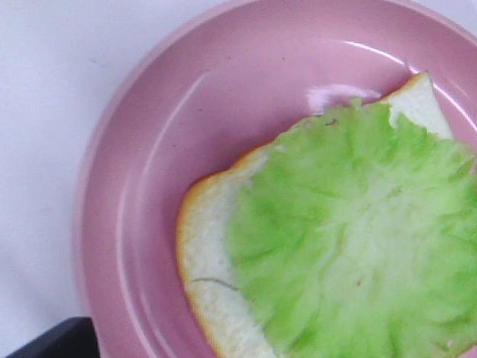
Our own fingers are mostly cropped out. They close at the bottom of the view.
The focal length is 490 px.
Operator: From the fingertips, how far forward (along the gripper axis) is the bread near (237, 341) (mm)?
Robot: It's 60 mm.
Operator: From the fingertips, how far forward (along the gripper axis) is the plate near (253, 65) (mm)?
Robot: It's 119 mm.
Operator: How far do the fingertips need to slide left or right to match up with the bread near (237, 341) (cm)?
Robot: Maybe 2.2 cm to the left.
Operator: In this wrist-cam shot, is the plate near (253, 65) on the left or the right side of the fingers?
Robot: It's left for the plate near (253, 65).
